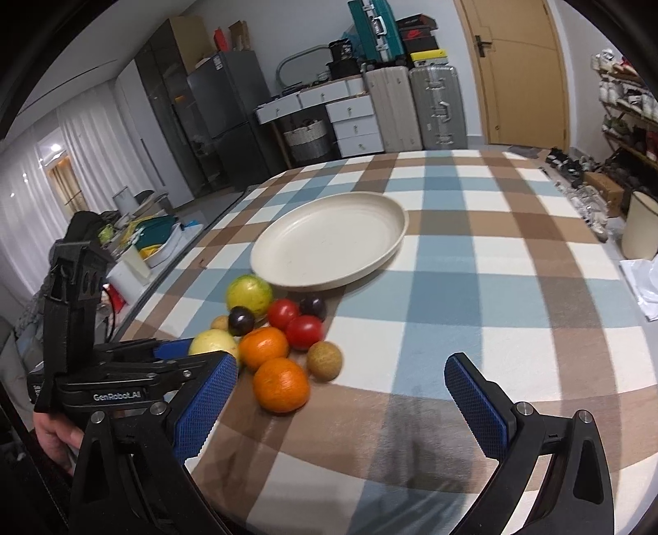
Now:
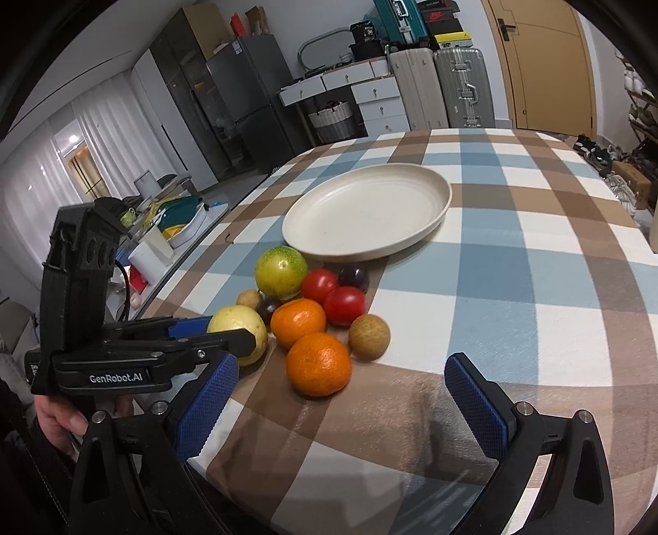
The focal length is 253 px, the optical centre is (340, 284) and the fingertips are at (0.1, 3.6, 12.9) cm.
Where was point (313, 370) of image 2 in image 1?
[275, 390]
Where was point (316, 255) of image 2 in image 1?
[280, 286]
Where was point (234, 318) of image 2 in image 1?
[212, 341]
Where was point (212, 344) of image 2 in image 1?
[196, 365]
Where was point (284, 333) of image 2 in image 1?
[250, 358]
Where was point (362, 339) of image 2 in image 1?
[317, 363]
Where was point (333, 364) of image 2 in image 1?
[292, 384]
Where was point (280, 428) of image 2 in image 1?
[250, 440]
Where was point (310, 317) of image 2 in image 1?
[272, 344]
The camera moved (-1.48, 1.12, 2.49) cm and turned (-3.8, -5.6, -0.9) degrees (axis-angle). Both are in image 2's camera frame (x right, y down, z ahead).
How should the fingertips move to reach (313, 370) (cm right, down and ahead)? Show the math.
Same point in image 1: (275, 390)
Lens distortion: too large to triangulate
Estimated depth ≈ 15.7 cm
Right of the camera ≈ -1.8 cm
Down from the camera ≈ 5.6 cm
Offset = (right, down, depth) − fingertips = (-1.8, 5.6, 15.7) − (0.1, 3.6, 12.9) = (-1.9, 2.0, 2.8) cm
If I closed now, would that point be between the fingertips? no
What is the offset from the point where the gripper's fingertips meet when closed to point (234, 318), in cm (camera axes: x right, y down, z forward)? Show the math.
Same point in image 1: (212, 341)
Lens distortion: too large to triangulate
Estimated depth ≈ 18.8 cm
Right of the camera ≈ -8.5 cm
Down from the camera ≈ 2.7 cm
Offset = (right, down, depth) − fingertips = (-8.5, 2.7, 18.8) − (0.1, 3.6, 12.9) = (-8.6, -0.9, 5.9) cm
If I closed now, would that point be between the fingertips? no
